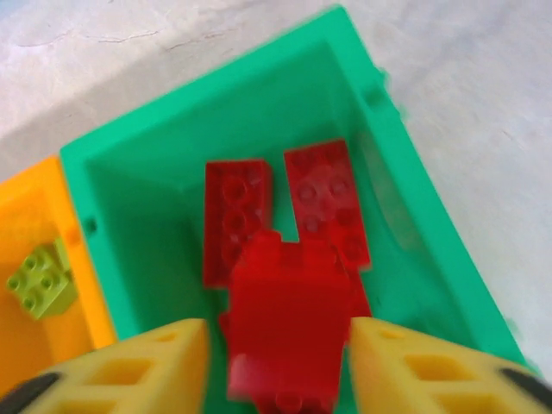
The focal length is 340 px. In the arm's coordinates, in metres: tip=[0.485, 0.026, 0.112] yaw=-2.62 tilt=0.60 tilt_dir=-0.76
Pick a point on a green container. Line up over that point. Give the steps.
Green container: at (258, 94)
Where the gripper would land: (277, 335)
Offset right in the image ≈ -0.011 m
Offset up in the image ≈ 0.083 m
Image right, in the arm's axes = (cos(yaw), sin(yaw)) = (cos(-2.62), sin(-2.62)) = (-0.867, -0.498)
Image up, in the arm's axes = (-sin(yaw), cos(yaw)) = (0.498, -0.867)
Move = offset right · image right + offset up · image up = -0.011 · (-0.867, -0.498) + 0.083 · (0.498, -0.867) = (0.051, -0.066) m
Target = tip + move = (0.485, 0.026) + (0.051, -0.066) = (0.536, -0.040) m
Length of the move = √(0.051² + (-0.066)²) = 0.083 m
Lined up before the move (within 0.02 m)? 0.083 ≥ 0.02, so no
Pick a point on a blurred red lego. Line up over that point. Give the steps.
Blurred red lego: at (289, 319)
Where the gripper would land: (277, 335)
Offset right in the image ≈ 0.004 m
Offset up in the image ≈ 0.005 m
Image right, in the arm's axes = (cos(yaw), sin(yaw)) = (cos(-2.62), sin(-2.62)) = (-0.867, -0.498)
Image up, in the arm's axes = (-sin(yaw), cos(yaw)) = (0.498, -0.867)
Move = offset right · image right + offset up · image up = 0.004 · (-0.867, -0.498) + 0.005 · (0.498, -0.867) = (-0.001, -0.006) m
Target = tip + move = (0.485, 0.026) + (-0.001, -0.006) = (0.484, 0.020) m
Length of the move = √((-0.001)² + (-0.006)²) = 0.006 m
Lined up before the move (within 0.02 m)? 0.006 < 0.02, so yes
